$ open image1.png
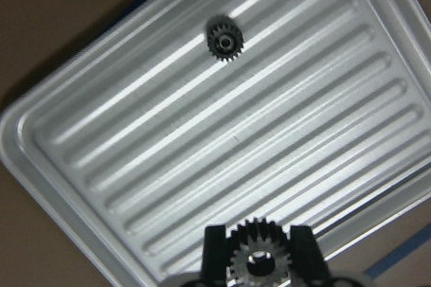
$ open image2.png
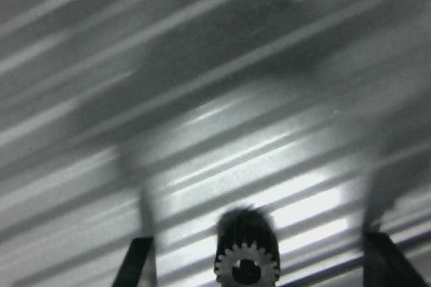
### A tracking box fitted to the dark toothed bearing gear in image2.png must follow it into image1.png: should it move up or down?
up

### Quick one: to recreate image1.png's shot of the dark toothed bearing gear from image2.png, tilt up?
no

